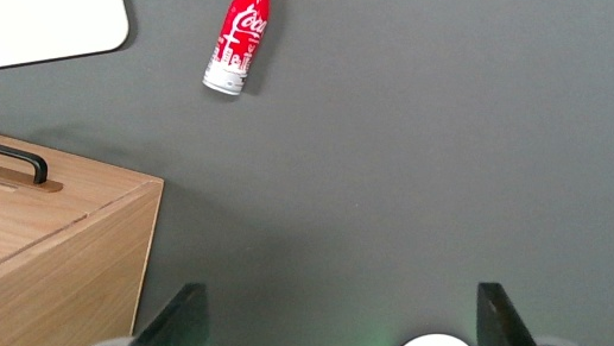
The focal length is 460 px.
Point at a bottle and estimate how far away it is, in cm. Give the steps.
Position in the image: (246, 18)
Opposite edges: (225, 16), (263, 30)
Span in pixels = √((263 − 225)² + (30 − 16)²) = 40 px
Actual span ≈ 5.1 cm
Distance from the camera = focal length × actual span ÷ span in pixels = 460 × 5.1 ÷ 40 = 58.6 cm
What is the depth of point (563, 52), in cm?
64.2
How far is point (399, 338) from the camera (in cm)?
71.3
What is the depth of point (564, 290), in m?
0.704
